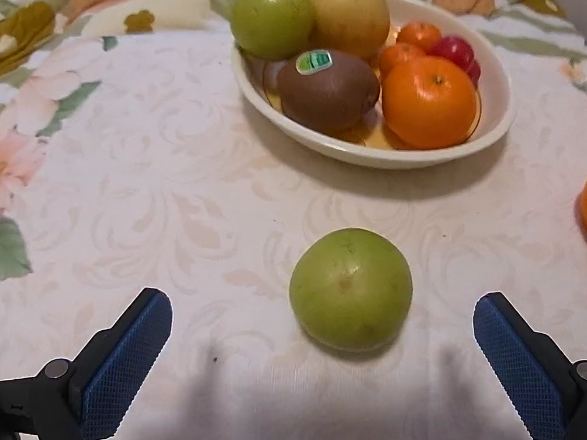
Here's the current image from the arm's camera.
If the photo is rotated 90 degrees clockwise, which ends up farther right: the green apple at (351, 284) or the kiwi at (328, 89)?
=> the kiwi
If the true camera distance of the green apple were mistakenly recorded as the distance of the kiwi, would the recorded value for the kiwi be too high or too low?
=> too low
